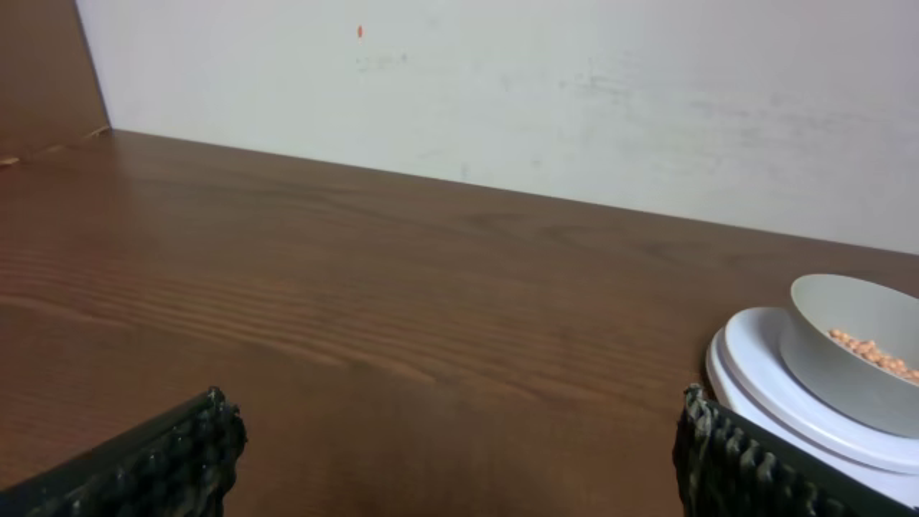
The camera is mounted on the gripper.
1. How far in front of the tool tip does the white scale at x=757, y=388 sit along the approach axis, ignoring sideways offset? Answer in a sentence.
The forward distance from the fingertips along the tool axis to the white scale at x=757, y=388 is 6.2 in.
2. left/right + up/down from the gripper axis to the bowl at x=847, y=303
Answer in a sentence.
To line the gripper up with the bowl at x=847, y=303 in its own frame, it should move 11.1 in right and 4.1 in down.
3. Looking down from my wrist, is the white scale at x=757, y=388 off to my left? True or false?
False.
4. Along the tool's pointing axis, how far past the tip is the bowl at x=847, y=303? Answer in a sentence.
To be level with the bowl at x=847, y=303, the gripper must still advance 8.6 in.
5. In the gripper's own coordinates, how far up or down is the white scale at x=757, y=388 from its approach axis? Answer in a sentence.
The gripper's vertical error to the white scale at x=757, y=388, expressed in its own frame, is 5.1 in down.
